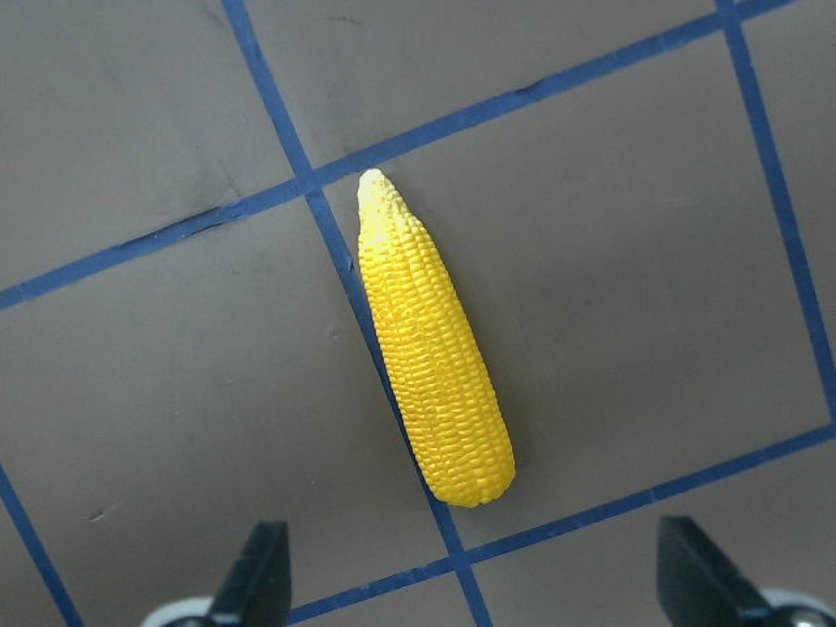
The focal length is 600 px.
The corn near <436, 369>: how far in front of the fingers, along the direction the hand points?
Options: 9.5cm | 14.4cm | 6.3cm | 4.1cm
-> 14.4cm
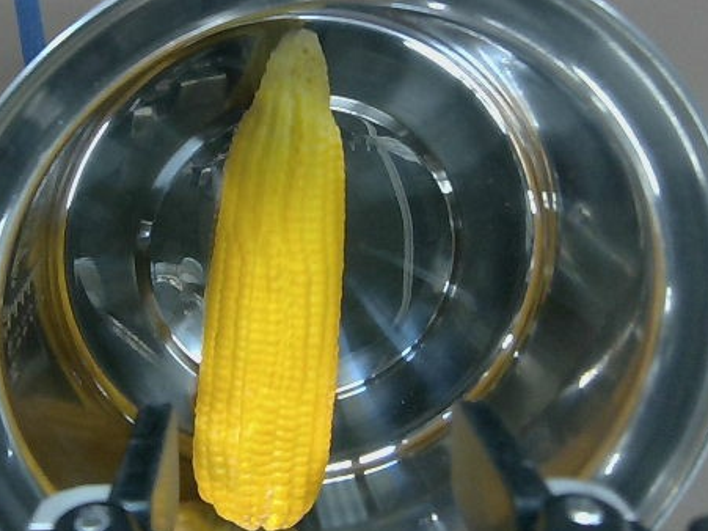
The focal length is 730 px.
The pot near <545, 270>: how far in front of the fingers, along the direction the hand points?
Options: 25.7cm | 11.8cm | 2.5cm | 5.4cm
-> 11.8cm
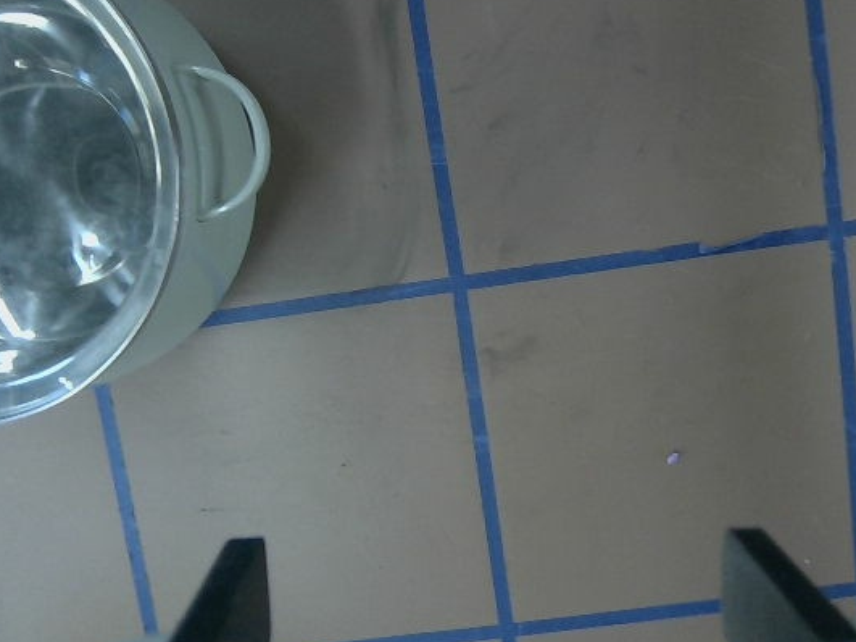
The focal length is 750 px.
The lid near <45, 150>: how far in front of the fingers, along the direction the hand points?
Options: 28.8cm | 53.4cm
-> 28.8cm
